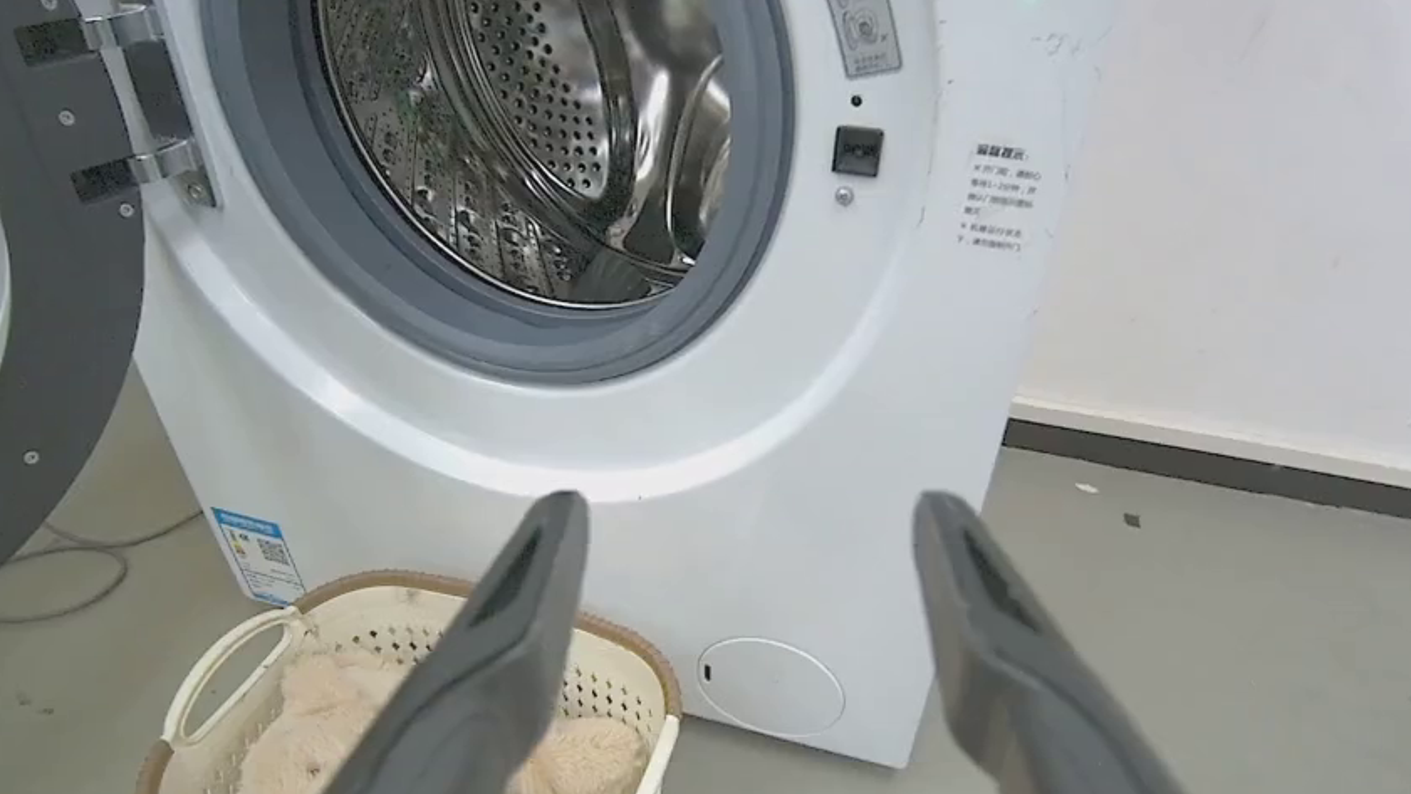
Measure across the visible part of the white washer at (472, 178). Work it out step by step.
Actual size ≈ 52.9 cm
Endpoints: (22, 62), (1027, 322)
Size in the image = √((1027 − 22)² + (322 − 62)²) = 1038 px
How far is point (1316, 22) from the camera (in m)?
0.695
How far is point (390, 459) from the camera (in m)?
0.584
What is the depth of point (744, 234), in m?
0.433
